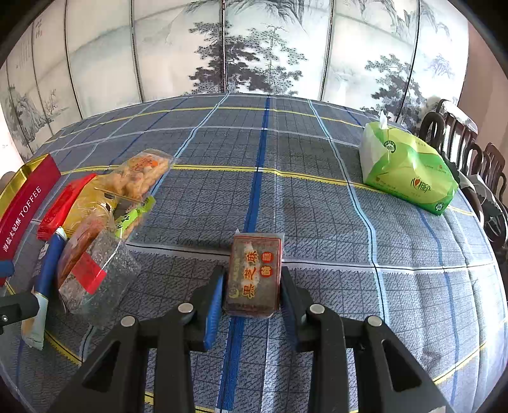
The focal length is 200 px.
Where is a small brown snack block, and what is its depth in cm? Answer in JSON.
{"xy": [254, 273], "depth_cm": 10.5}
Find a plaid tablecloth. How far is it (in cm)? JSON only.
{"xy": [286, 159], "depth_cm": 22.3}
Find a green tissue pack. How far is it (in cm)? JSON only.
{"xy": [406, 172], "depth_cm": 16.0}
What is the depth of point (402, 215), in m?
0.17
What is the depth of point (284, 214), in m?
0.17
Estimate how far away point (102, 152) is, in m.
0.25
